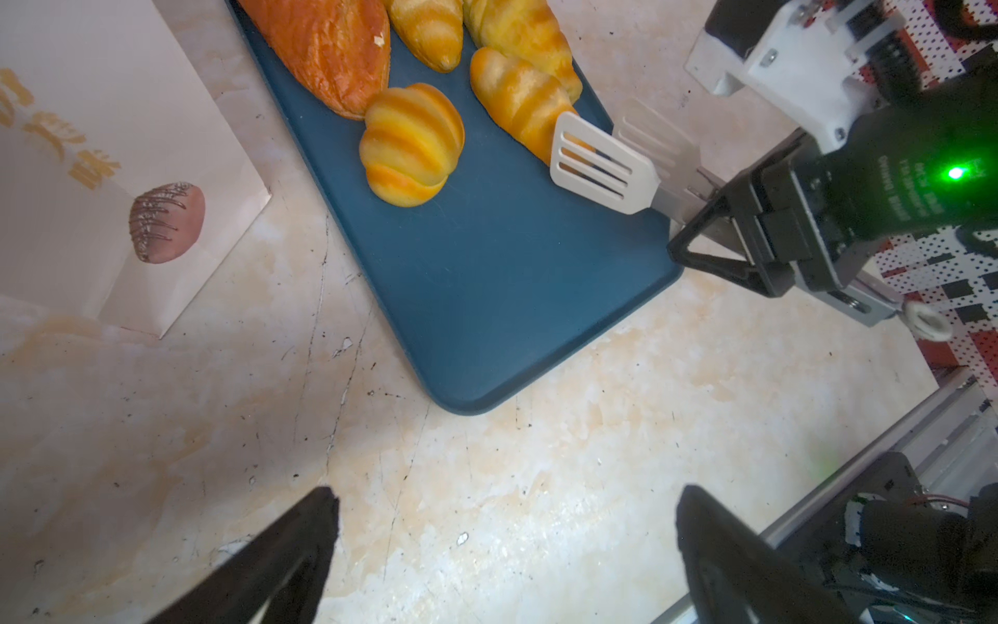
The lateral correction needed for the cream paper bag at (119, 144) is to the left.
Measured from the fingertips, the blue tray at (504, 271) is 0.201m away.
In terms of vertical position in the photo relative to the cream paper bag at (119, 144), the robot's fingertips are further down.
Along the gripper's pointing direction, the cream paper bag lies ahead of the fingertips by 0.097m.
